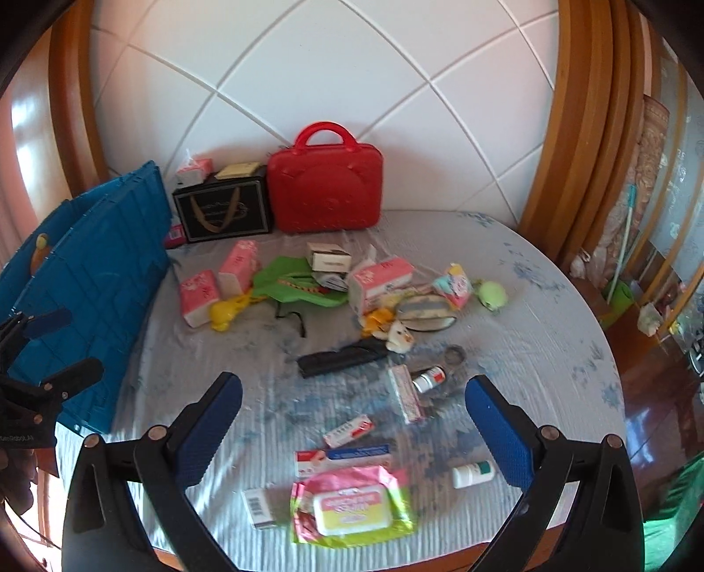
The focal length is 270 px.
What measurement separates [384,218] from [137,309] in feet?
2.385

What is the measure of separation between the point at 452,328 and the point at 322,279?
0.281 metres

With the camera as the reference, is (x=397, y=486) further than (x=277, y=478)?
No

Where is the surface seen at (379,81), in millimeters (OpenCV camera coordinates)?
(76, -594, 563)

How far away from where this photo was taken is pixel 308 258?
59.2cm

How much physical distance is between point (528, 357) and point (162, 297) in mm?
842

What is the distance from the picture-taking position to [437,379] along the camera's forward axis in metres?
0.413

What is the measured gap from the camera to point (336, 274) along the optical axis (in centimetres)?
54.0

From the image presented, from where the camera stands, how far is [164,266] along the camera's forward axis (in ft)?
1.894

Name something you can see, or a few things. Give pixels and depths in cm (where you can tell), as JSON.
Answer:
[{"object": "black case", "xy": [339, 359], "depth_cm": 43.8}, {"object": "red carry case", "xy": [325, 188], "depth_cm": 62.4}, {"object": "yellow toy", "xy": [226, 312], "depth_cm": 48.3}, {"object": "green cloth", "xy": [286, 281]}, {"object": "grey-blue cloth", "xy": [549, 352], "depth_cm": 46.5}, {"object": "pink-green wet wipes pack", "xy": [352, 505], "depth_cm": 26.7}]

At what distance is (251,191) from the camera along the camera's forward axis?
641 millimetres

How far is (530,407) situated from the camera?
0.384m

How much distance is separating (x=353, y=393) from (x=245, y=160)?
701 millimetres

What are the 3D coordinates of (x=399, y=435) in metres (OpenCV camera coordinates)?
(0.073, 0.211, 0.371)

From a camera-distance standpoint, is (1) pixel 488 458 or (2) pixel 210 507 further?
(1) pixel 488 458

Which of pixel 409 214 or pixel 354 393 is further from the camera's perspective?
pixel 409 214

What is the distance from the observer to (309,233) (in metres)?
0.744

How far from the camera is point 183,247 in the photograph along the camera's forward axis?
2.241ft
